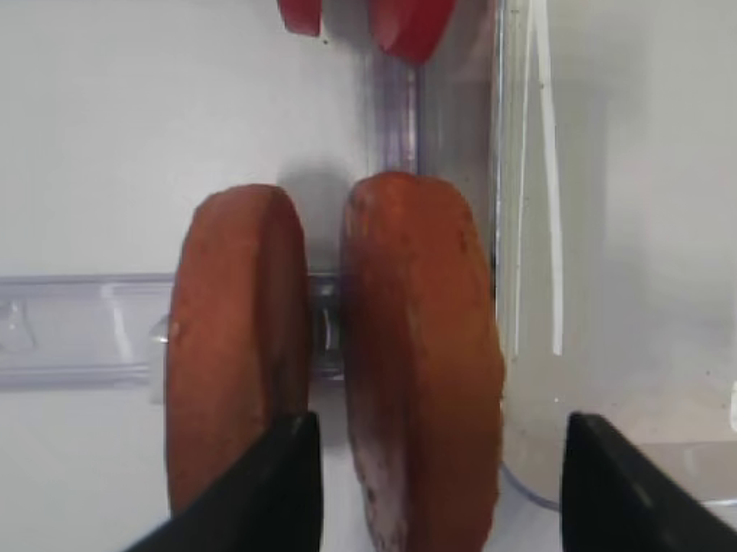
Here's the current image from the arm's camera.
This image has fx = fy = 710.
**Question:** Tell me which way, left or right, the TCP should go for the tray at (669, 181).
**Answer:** right

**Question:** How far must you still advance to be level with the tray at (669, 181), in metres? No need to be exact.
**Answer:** 0.11

